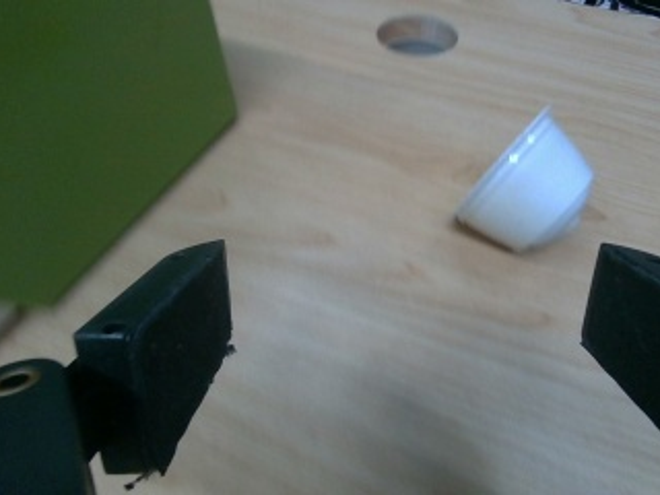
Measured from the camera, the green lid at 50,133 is 141 millimetres away.
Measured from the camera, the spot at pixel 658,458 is 122 millimetres away.
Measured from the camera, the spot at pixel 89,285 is 171 millimetres away.
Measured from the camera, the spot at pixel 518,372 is 140 millimetres away.
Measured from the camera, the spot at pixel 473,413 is 133 millimetres away.
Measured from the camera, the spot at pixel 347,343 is 150 millimetres away.
